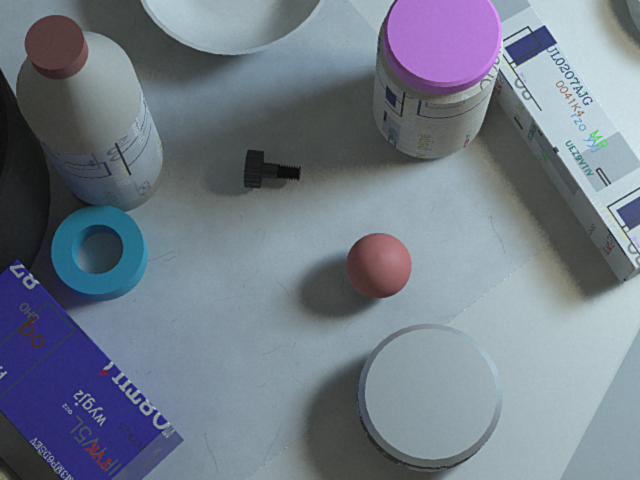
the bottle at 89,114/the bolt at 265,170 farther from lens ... the bolt
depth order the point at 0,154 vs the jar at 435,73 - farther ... the point at 0,154
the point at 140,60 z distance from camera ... 34.2 inches
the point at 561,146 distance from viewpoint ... 31.8 inches
